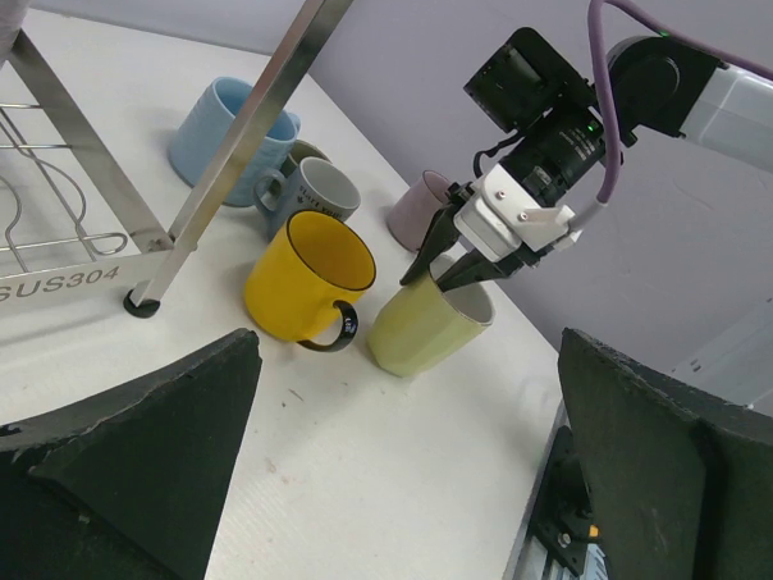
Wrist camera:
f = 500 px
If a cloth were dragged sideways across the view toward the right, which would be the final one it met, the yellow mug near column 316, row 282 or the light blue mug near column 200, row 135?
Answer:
The yellow mug
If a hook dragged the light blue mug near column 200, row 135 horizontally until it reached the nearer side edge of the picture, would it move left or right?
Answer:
Left
